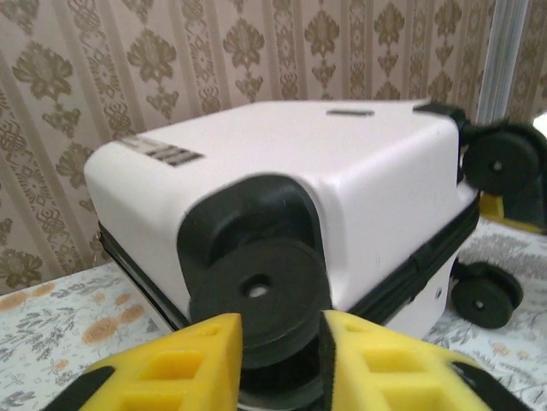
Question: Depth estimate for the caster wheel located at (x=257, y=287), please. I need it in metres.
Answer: approx. 0.139 metres

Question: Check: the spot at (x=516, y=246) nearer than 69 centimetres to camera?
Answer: yes

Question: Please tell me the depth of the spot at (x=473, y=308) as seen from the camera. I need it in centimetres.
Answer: approx. 35.3 centimetres

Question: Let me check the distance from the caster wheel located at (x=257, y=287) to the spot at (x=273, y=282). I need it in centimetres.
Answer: approx. 0.9 centimetres

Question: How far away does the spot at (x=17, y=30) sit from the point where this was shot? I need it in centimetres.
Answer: approx. 41.5 centimetres

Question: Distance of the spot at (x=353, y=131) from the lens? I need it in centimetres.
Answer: approx. 27.3 centimetres

